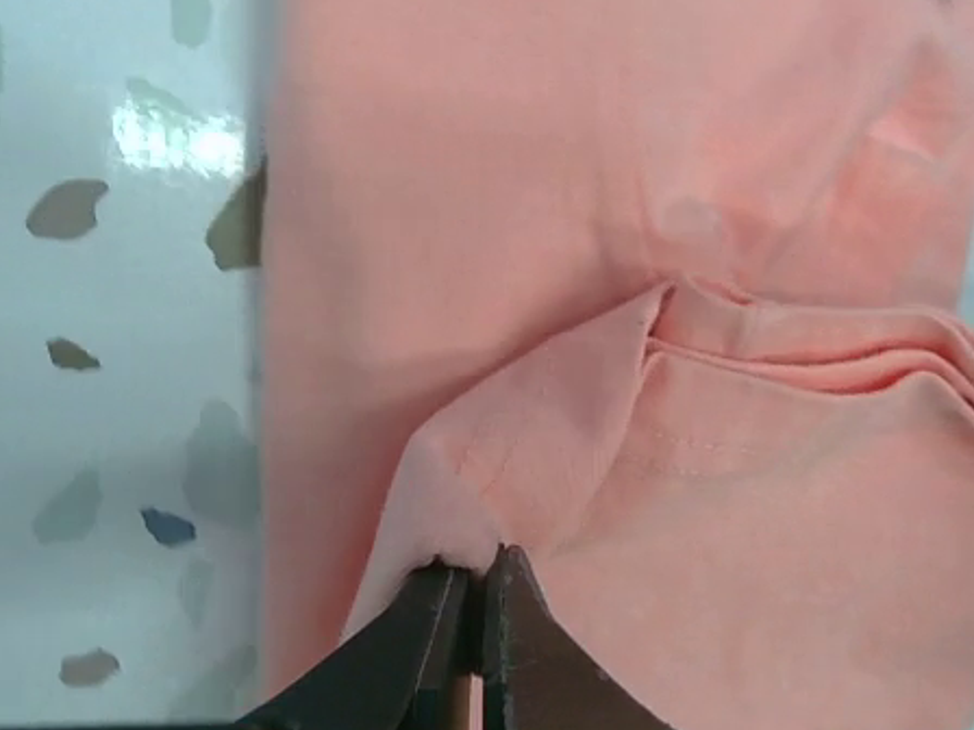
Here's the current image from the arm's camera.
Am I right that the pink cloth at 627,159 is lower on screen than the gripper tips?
No
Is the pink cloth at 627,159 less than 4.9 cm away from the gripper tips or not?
No
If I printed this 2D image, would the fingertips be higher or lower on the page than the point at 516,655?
Higher
